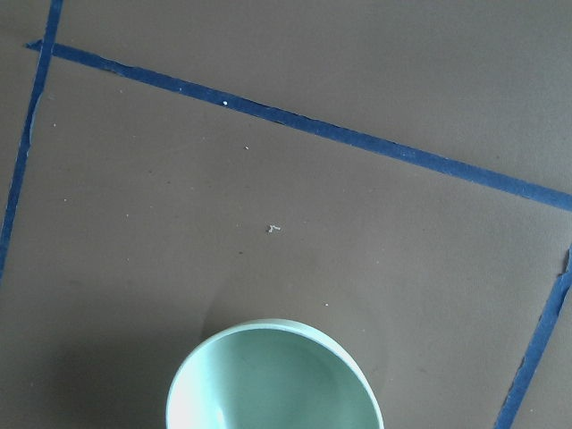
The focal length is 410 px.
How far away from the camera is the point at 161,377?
1.059 feet

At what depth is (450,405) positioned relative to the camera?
28.6 centimetres

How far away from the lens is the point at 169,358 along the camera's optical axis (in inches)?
12.61

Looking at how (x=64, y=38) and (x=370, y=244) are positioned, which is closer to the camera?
(x=370, y=244)

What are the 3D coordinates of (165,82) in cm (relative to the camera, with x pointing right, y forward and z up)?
(-8.8, 30.0, 9.5)

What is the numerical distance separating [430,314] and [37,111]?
1.081 ft

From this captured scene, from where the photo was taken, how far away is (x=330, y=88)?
280 mm

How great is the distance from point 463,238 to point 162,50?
248mm

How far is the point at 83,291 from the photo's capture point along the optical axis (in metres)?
0.327

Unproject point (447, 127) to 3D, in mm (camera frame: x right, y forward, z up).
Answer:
(104, 269, 56)

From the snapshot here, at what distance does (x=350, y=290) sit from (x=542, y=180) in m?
0.143

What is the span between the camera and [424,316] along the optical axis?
284mm

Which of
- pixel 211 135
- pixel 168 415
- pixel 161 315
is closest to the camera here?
pixel 168 415

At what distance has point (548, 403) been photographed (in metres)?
0.275

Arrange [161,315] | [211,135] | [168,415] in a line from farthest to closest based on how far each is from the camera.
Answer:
[161,315] → [211,135] → [168,415]

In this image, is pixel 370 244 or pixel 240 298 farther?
pixel 240 298

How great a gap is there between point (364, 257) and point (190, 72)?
18.0cm

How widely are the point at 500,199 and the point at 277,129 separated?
15.5cm

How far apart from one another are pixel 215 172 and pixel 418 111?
0.146 metres

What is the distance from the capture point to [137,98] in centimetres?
30.5

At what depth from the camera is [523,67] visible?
0.258m

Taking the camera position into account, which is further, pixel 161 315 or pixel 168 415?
pixel 161 315

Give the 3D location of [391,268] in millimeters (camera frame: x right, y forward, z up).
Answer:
(71, 284, -38)
